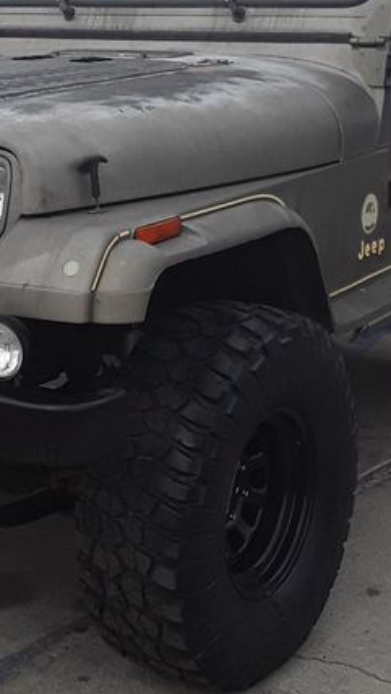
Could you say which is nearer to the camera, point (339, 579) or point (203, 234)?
point (203, 234)

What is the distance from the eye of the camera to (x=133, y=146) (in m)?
2.87

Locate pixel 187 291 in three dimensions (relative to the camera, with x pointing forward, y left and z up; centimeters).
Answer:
(321, 2, 13)

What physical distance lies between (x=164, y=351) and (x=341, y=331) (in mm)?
799

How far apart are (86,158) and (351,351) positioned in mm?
1331

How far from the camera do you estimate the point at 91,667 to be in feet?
10.8

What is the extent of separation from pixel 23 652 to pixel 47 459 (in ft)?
2.94

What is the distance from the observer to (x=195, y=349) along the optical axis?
292 centimetres

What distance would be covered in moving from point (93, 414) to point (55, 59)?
1540 millimetres

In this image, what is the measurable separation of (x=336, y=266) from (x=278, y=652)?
103 centimetres

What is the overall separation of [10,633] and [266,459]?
79 centimetres

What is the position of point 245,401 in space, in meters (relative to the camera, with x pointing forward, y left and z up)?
(2.91, -0.11, -0.11)

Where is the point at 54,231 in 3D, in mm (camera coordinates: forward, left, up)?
(2664, 280, 229)

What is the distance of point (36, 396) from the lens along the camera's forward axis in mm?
2670

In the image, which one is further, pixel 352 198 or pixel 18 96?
pixel 352 198

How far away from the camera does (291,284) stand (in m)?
3.37

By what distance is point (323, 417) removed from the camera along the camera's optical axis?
325cm

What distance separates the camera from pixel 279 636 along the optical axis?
3216 mm

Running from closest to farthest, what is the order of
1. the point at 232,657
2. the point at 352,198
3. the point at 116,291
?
the point at 116,291
the point at 232,657
the point at 352,198

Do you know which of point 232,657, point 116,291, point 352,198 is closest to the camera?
point 116,291

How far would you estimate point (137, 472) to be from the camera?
284 cm

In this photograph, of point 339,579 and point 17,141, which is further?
point 339,579

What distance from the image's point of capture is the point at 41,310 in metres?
2.59
